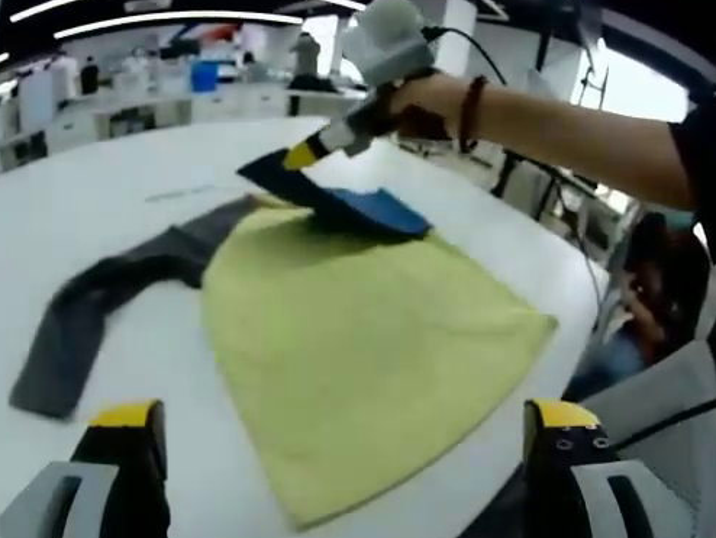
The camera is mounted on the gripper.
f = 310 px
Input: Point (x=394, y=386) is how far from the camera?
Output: approximately 24.1 cm
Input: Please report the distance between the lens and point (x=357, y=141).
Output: approximately 25.9 cm
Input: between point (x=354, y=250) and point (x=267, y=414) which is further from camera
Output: point (x=354, y=250)
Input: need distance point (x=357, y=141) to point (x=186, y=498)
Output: approximately 30.8 cm
